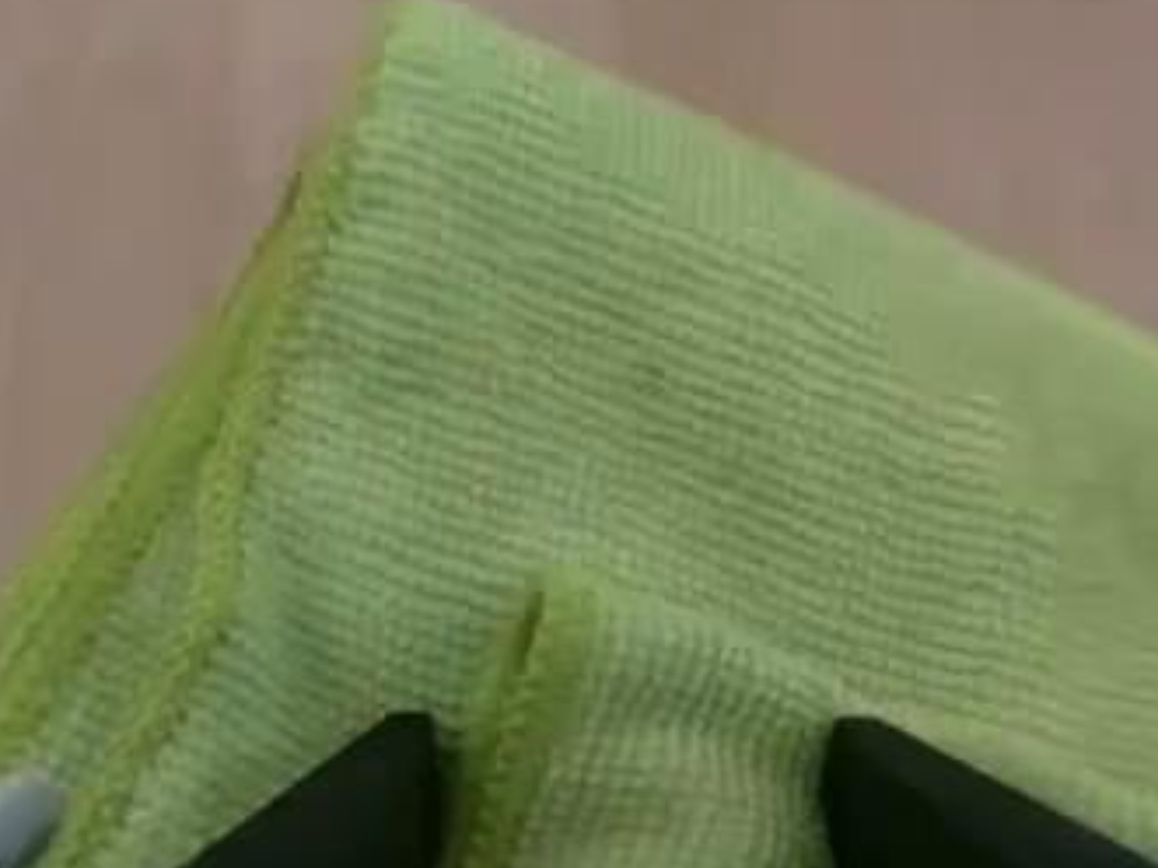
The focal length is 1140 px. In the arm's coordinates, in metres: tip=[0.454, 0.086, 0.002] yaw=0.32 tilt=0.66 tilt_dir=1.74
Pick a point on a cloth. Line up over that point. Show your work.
Cloth: at (638, 862)
Where the gripper would land: (660, 761)
Error right in the image ≈ -0.002 m
Error up in the image ≈ -0.010 m
Image right, in the arm's axes = (cos(yaw), sin(yaw)) = (cos(0.32), sin(0.32)) = (0.949, 0.315)
Image up, in the arm's axes = (-sin(yaw), cos(yaw)) = (-0.315, 0.949)
Move = error right · image right + error up · image up = -0.002 · (0.949, 0.315) + (-0.010) · (-0.315, 0.949) = (0.001, -0.010) m
Goal = tip + move = (0.454, 0.086) + (0.001, -0.010) = (0.455, 0.076) m
Distance to move = √(0.001² + (-0.010)²) = 0.010 m
Lined up before the move (within 0.02 m)? 0.010 < 0.02, so yes
